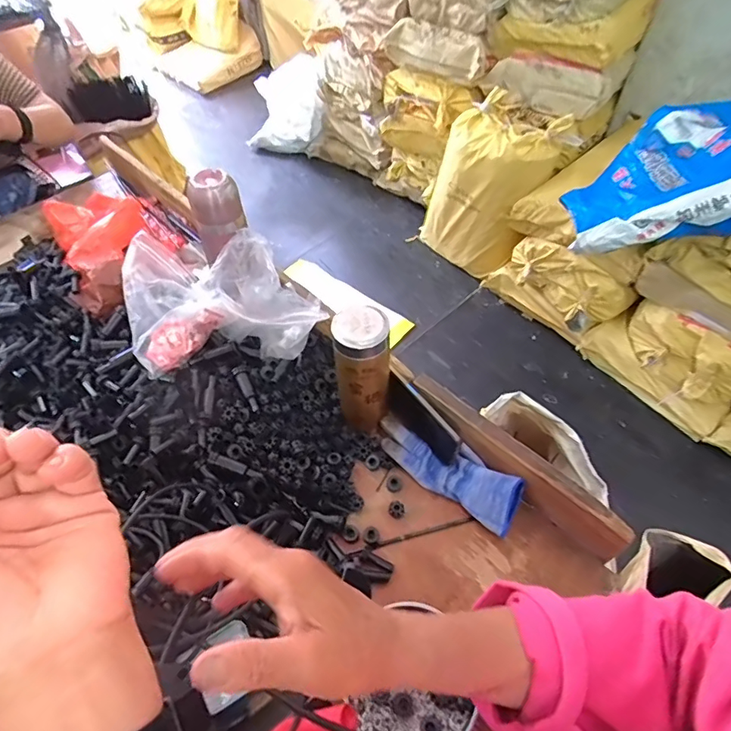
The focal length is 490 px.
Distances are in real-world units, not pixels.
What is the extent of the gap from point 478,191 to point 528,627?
1678 millimetres

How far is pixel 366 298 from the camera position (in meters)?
2.00

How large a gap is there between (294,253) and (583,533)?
1851mm

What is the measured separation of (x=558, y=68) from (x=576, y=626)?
1.80 m

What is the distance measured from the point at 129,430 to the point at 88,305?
0.25 meters

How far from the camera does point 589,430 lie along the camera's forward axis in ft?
5.58

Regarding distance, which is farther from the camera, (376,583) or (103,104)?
(103,104)

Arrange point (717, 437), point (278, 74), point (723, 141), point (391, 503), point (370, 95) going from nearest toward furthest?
point (391, 503), point (723, 141), point (717, 437), point (370, 95), point (278, 74)

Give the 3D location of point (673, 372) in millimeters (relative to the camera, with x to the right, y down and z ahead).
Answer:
(1002, 23, 1591)

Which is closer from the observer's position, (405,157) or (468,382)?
(468,382)

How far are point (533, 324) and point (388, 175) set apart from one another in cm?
98.3

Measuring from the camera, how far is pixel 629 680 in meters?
0.29

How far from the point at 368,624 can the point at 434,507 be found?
358 millimetres

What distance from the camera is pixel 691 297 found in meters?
1.49

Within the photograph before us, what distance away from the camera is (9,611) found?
0.18 meters

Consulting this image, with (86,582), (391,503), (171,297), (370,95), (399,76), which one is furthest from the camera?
(370,95)

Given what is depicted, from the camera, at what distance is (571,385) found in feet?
5.98

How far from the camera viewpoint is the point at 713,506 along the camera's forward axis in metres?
1.56

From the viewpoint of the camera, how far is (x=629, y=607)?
1.057ft

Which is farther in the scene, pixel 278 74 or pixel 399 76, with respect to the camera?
pixel 278 74

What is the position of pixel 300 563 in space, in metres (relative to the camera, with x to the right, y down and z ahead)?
(-0.037, 0.111, 0.274)

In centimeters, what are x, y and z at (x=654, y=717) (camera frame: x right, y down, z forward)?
(17.2, 21.0, 29.2)

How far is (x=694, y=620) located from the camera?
1.050 feet
